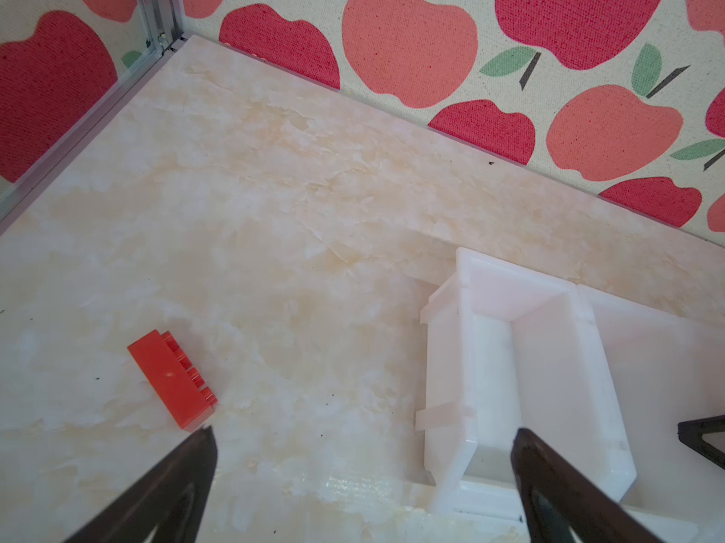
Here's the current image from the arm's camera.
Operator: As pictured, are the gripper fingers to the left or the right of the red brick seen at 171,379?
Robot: right
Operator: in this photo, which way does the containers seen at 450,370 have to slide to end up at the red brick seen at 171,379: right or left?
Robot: left
